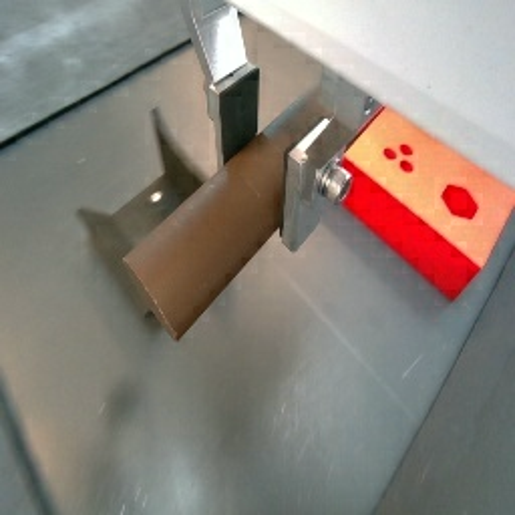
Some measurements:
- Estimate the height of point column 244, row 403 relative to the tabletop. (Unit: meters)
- 0.000 m
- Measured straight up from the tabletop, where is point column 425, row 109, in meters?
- 0.243 m
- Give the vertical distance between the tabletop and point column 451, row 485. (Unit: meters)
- 0.035 m
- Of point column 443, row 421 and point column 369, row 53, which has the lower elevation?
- point column 443, row 421
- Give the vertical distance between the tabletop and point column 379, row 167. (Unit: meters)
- 0.049 m
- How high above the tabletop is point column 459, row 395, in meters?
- 0.019 m
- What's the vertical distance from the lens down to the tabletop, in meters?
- 0.280 m
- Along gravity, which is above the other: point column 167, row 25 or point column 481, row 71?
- point column 481, row 71
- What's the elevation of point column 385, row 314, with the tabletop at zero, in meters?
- 0.000 m
